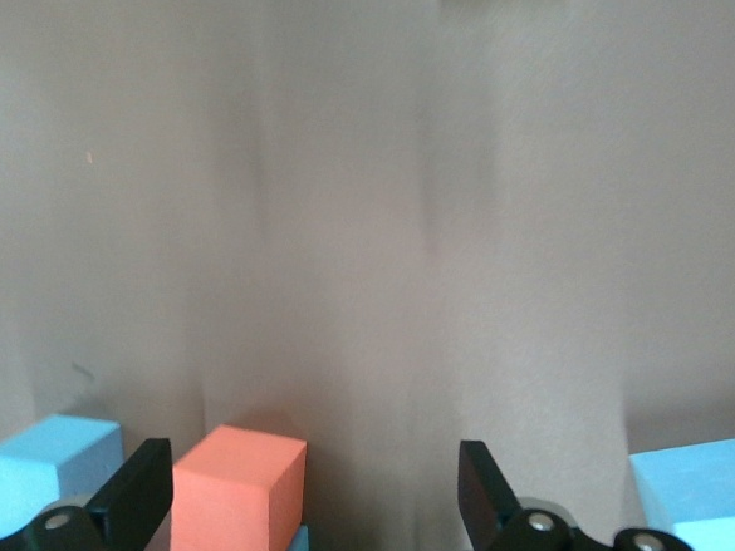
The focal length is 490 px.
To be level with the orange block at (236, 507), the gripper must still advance 3.6 inches.
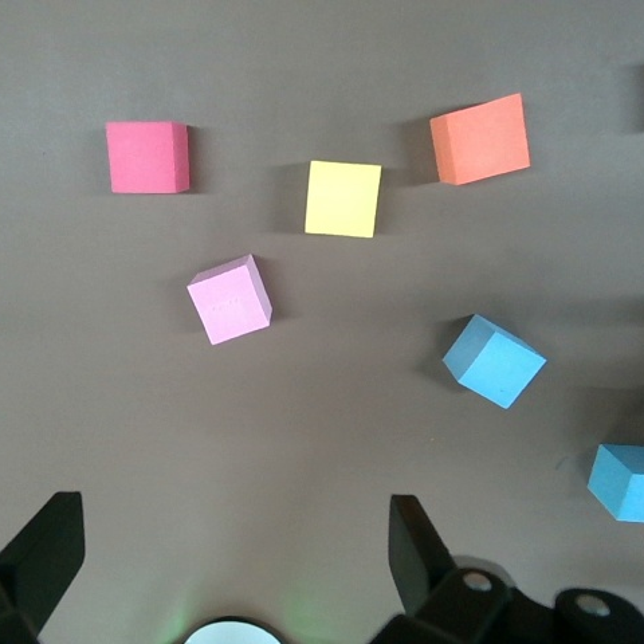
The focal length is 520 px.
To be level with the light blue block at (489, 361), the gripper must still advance 13.1 inches.
